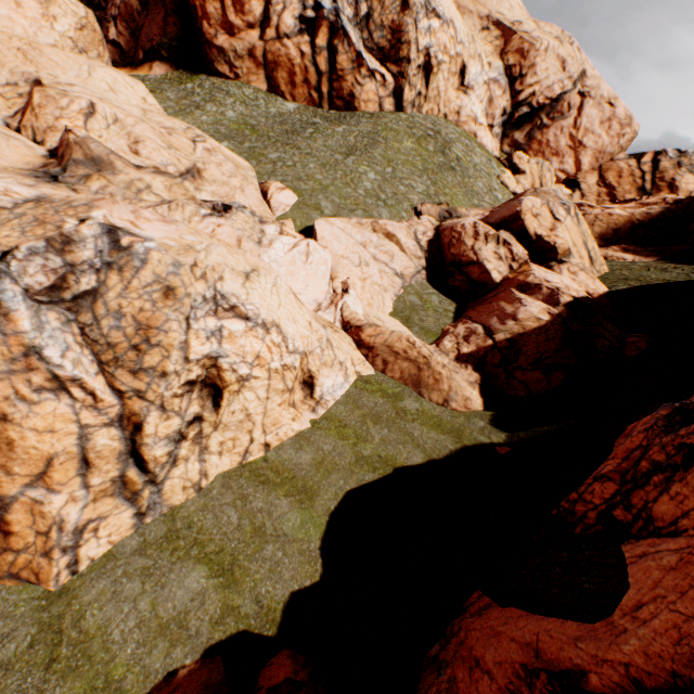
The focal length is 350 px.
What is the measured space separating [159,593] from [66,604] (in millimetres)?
2198

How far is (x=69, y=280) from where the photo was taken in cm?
932

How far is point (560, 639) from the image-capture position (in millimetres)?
6668

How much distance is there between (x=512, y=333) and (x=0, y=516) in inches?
808

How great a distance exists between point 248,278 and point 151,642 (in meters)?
10.3

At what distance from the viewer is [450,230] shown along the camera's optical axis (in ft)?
80.8

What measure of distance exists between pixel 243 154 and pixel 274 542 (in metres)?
30.7

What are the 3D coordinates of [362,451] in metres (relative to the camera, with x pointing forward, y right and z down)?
(13.48, 0.61, 4.07)

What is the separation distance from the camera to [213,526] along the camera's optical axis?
10.7 meters

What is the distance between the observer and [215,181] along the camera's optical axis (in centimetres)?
2219

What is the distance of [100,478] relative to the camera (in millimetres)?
9477

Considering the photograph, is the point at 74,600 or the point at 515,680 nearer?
the point at 515,680

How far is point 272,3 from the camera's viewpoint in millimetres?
36500

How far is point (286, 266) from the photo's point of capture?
1697 centimetres

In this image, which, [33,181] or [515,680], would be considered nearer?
[515,680]

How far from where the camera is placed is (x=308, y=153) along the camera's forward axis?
31688mm

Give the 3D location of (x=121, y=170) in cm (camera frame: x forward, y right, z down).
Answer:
(1742, -1130, -885)

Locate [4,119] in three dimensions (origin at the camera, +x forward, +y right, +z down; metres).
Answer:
(19.05, -18.78, -12.47)

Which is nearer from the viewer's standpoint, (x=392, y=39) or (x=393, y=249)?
(x=393, y=249)

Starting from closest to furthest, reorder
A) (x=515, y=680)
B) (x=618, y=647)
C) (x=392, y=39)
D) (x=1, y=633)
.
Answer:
(x=618, y=647) < (x=515, y=680) < (x=1, y=633) < (x=392, y=39)

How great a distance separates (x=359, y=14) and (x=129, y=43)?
91.3 feet

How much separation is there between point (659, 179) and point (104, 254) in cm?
7471

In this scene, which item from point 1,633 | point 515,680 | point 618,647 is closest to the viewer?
point 618,647
